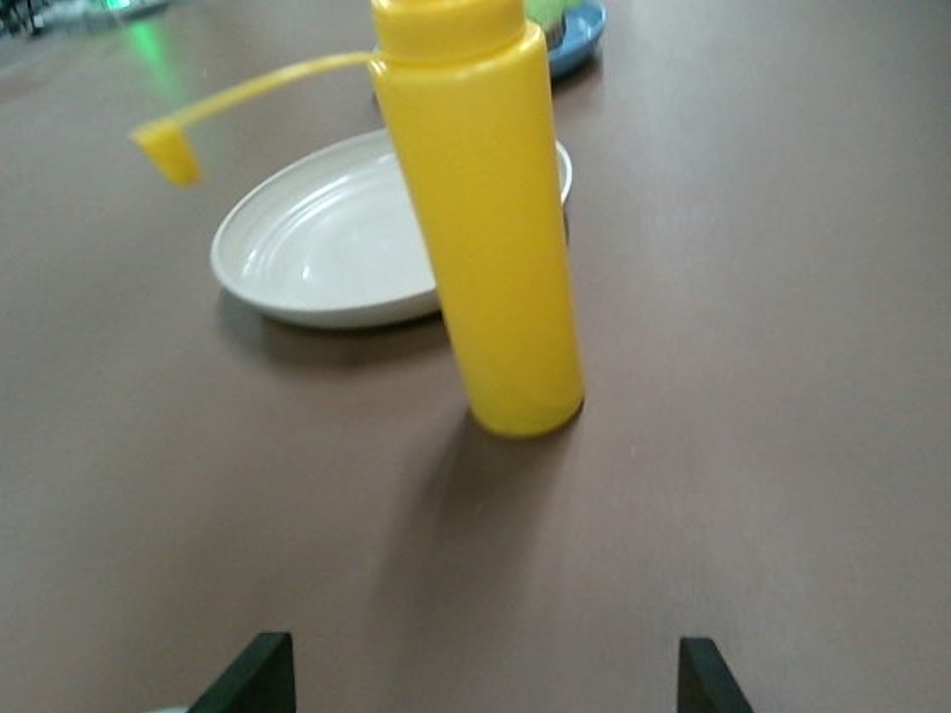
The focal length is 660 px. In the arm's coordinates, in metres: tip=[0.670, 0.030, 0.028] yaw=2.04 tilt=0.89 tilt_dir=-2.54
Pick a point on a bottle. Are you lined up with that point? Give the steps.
Bottle: at (460, 72)
Going straight down, the gripper lands at: (511, 691)
Offset right in the image ≈ 0.011 m, after correcting for the viewing angle (in raw pixels, the point is left of the landing spot)
Offset up in the image ≈ 0.093 m
Image right, in the arm's axes = (cos(yaw), sin(yaw)) = (cos(2.04), sin(2.04)) = (-0.452, 0.892)
Image up, in the arm's axes = (-sin(yaw), cos(yaw)) = (-0.892, -0.452)
Move = offset right · image right + offset up · image up = 0.011 · (-0.452, 0.892) + 0.093 · (-0.892, -0.452) = (-0.088, -0.032) m
Target = tip + move = (0.670, 0.030) + (-0.088, -0.032) = (0.582, -0.002) m
Length of the move = √((-0.088)² + (-0.032)²) = 0.094 m
Lined up (within 0.02 m)? 0.094 ≥ 0.02, so no
